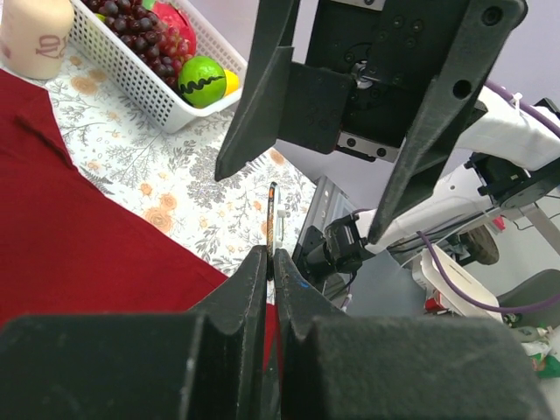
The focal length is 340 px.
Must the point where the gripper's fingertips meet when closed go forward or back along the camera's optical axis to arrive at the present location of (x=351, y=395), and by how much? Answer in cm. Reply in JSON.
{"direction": "back", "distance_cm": 11.6}

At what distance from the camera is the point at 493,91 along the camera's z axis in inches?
14.09

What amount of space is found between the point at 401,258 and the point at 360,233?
401 mm

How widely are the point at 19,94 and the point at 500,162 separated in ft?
2.203

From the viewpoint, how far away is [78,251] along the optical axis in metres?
0.425

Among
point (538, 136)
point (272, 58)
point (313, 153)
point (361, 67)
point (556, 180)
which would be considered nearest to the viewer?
point (272, 58)

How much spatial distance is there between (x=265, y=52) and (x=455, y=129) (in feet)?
0.344

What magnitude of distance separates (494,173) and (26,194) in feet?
2.003

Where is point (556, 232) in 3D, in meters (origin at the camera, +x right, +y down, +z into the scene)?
(0.626, 0.042, 0.748)

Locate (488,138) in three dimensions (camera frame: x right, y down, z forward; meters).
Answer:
(0.233, -0.081, 0.368)

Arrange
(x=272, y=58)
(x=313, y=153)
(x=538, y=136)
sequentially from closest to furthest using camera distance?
(x=272, y=58), (x=538, y=136), (x=313, y=153)

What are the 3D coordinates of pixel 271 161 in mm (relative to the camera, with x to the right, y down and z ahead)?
(-3, -118, 784)

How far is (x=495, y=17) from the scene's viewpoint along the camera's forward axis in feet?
0.486

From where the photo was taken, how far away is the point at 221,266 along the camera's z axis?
0.553 m

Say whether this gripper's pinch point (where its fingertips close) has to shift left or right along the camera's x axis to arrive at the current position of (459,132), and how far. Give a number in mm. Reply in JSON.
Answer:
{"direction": "right", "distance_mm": 96}

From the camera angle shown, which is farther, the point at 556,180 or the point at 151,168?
the point at 151,168

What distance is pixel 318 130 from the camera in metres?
0.218

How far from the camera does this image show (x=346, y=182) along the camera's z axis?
891 mm

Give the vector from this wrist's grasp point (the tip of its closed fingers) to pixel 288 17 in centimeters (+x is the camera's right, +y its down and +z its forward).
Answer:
(0.9, -11.8, 2.5)

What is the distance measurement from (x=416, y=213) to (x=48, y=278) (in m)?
0.500

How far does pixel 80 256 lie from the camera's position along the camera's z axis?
0.424 m

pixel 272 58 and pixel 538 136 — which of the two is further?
pixel 538 136

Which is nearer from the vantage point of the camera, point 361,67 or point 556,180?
point 361,67

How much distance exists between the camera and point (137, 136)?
579 millimetres

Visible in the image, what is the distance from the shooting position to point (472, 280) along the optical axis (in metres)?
0.925

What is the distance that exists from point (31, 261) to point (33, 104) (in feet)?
0.759

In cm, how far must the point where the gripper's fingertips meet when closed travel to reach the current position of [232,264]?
42.8
